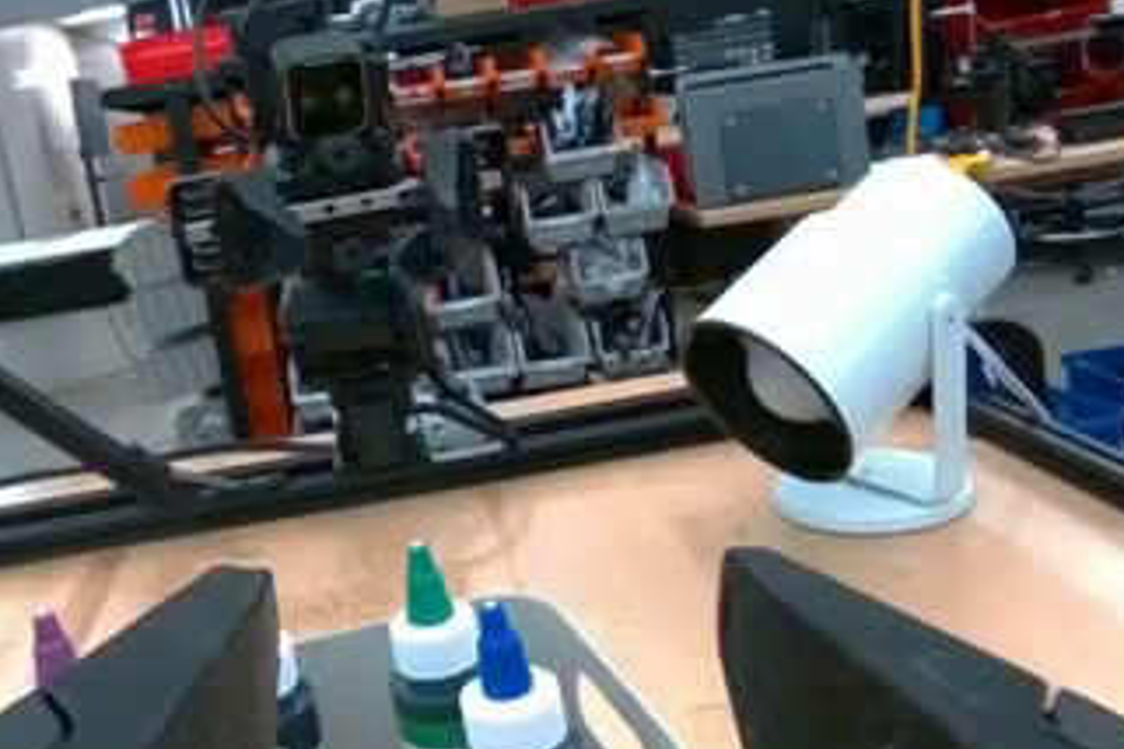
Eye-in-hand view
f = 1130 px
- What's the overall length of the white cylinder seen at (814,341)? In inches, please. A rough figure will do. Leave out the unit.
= 7
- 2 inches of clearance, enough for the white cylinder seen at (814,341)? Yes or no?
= no
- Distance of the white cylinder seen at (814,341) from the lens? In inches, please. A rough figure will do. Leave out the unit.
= 21
